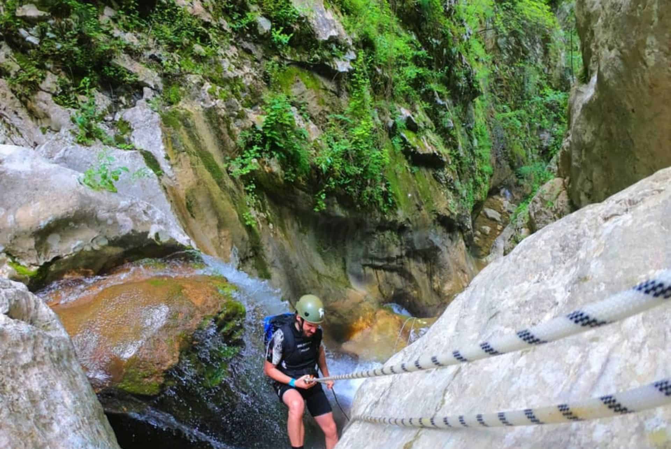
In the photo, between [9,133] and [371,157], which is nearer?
[9,133]

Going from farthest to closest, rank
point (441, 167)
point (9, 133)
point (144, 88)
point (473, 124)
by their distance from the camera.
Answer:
1. point (473, 124)
2. point (441, 167)
3. point (144, 88)
4. point (9, 133)

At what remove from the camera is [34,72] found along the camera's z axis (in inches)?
259

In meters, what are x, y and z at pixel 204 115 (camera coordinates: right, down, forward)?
(-2.50, -2.07, 7.59)

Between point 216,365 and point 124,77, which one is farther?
point 124,77

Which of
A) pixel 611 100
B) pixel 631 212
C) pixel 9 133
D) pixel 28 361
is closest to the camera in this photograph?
pixel 631 212

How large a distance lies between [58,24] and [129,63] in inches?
46.9

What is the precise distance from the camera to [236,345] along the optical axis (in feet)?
14.9

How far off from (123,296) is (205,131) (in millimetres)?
4008

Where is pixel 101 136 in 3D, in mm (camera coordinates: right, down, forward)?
(-3867, -1450, 6598)

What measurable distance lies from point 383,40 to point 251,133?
5912mm

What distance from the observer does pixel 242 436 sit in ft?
14.5

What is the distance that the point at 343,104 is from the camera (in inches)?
410

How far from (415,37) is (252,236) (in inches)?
373

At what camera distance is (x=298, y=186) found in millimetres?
8781

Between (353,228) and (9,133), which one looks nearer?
(9,133)

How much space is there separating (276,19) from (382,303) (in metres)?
7.70

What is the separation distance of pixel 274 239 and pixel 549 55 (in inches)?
789

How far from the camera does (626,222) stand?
6.73 feet

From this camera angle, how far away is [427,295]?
1239cm

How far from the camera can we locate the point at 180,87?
7637 mm

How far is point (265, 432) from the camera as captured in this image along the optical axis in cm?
464

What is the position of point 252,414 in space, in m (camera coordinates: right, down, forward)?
(-0.95, 2.16, 4.54)
